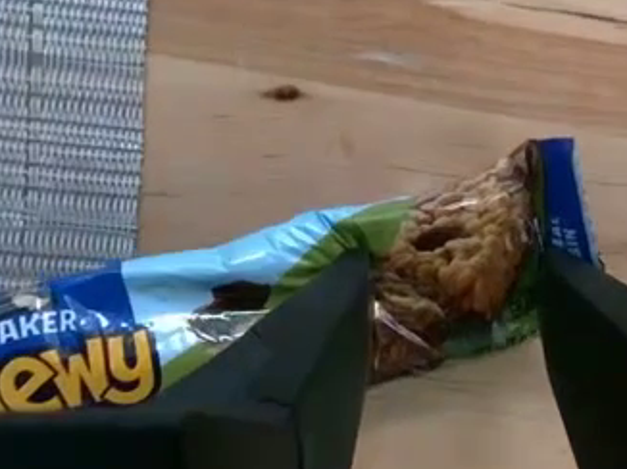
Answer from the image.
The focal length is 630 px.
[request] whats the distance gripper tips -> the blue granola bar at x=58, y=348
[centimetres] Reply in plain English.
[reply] From the end effector fingertips to the blue granola bar at x=58, y=348 it is 6.7 centimetres.
